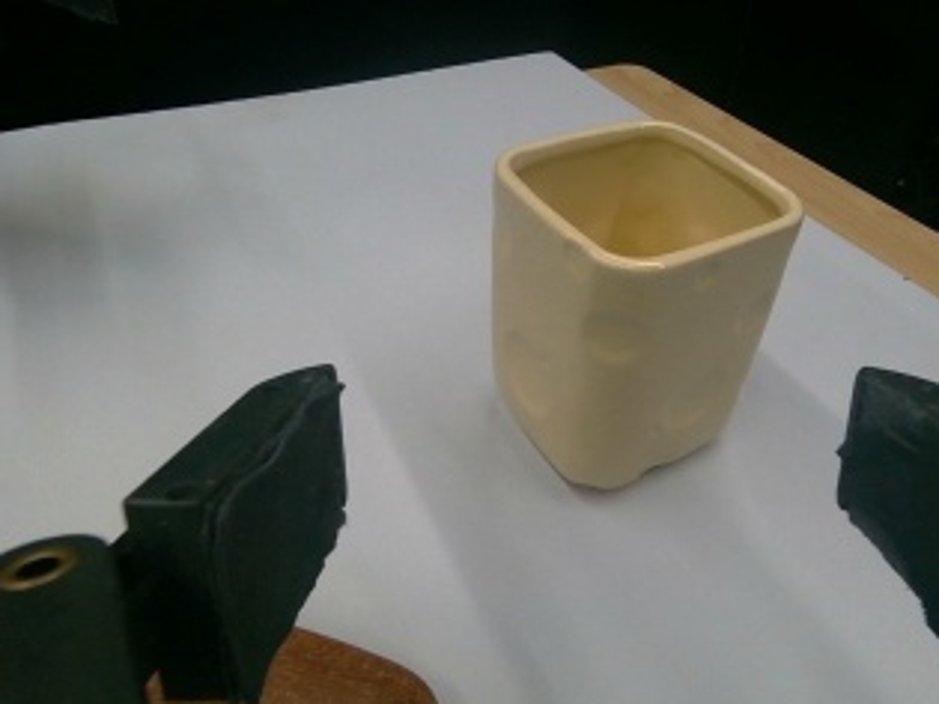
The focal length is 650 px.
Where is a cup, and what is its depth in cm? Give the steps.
Location: (645, 228)
Edge pixels: (646, 123), (646, 469)
Apparent span = 469 - 123 = 346 px
Real span ≈ 12.9 cm
Depth = focal length · real span / apparent span = 650 · 12.9 / 346 = 24.2 cm
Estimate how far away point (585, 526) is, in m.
0.239
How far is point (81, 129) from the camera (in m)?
0.449
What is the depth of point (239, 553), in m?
0.065
